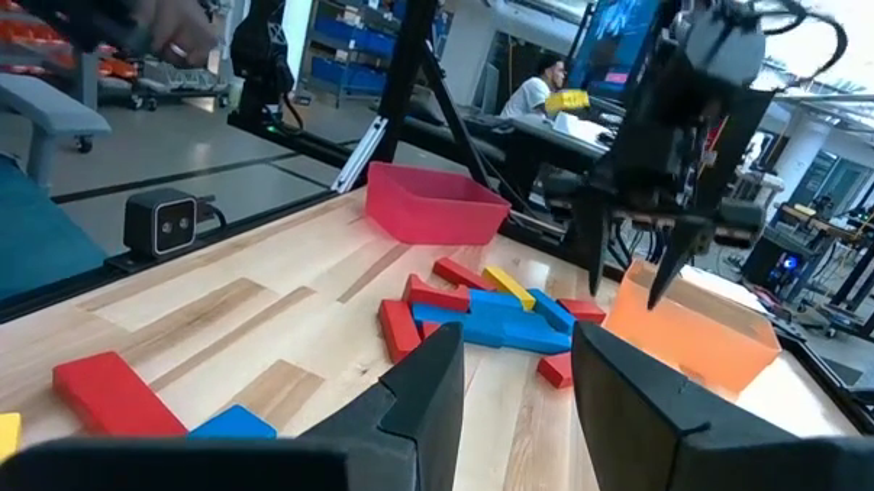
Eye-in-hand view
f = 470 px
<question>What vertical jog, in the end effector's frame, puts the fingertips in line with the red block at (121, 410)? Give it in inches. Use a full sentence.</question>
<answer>For the arm to point straight at the red block at (121, 410), its up/down shift in the gripper's frame is 3.9 inches down.</answer>
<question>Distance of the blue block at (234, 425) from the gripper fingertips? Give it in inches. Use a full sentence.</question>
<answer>The gap between the jaw tips and the blue block at (234, 425) is about 8.0 inches.</answer>
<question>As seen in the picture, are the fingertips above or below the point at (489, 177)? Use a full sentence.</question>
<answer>In the picture, the fingertips are below the point at (489, 177).</answer>
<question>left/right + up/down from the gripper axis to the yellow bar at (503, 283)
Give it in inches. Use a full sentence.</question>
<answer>To center the yellow bar at (503, 283) on the tool axis, the gripper moves 1.0 inches to the right and 6.3 inches down.</answer>
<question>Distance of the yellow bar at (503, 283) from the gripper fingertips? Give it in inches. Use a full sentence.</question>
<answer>The gap between the jaw tips and the yellow bar at (503, 283) is about 17.6 inches.</answer>
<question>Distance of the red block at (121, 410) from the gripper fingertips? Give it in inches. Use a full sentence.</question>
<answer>The gap between the jaw tips and the red block at (121, 410) is about 9.4 inches.</answer>
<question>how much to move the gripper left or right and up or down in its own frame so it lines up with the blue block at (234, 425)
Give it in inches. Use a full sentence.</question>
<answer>The in-plane displacement from the gripper axis to the blue block at (234, 425) amounts to 5.4 inches to the left and 4.3 inches down.</answer>
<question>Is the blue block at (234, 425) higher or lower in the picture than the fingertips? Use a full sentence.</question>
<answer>The blue block at (234, 425) is lower in the picture.</answer>
